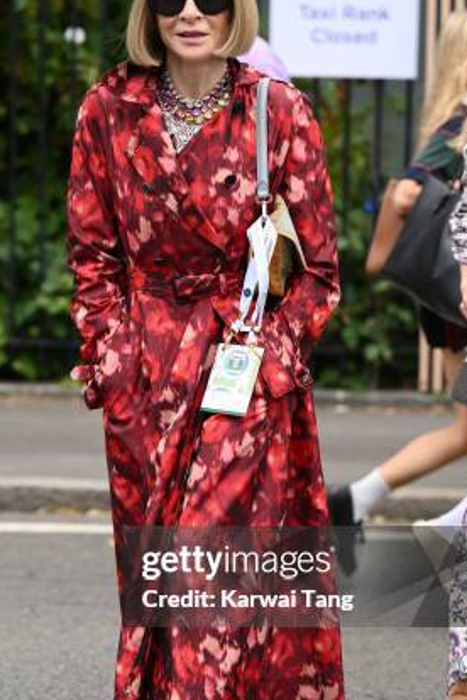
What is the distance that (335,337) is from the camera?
36.1ft

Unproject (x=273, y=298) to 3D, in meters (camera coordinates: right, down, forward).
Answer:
(0.08, -0.10, 4.13)

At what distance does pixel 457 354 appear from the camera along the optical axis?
6.42 m

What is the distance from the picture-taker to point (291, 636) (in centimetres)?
407

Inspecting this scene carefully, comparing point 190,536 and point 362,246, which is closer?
point 190,536

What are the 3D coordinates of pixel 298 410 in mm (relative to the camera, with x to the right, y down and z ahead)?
(133, 123, 4141)

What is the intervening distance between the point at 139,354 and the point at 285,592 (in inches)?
22.0

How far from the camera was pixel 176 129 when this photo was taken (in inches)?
161

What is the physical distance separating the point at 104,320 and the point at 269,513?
52 centimetres

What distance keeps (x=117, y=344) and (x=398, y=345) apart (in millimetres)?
7058

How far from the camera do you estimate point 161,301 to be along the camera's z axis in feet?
13.4

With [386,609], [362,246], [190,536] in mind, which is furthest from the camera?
[362,246]

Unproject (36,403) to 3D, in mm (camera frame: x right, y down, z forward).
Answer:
(-1052, 284, 10809)

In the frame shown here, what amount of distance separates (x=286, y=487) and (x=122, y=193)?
2.23 feet

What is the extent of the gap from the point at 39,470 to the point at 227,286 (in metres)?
4.67

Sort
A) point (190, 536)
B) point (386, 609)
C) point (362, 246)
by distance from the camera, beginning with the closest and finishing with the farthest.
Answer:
1. point (190, 536)
2. point (386, 609)
3. point (362, 246)

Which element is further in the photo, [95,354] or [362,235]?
[362,235]

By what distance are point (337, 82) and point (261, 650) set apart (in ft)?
24.4

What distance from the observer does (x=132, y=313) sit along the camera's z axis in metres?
4.11

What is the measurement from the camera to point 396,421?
10352mm

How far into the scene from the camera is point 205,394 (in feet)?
13.1

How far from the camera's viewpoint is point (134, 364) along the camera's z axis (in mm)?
4068
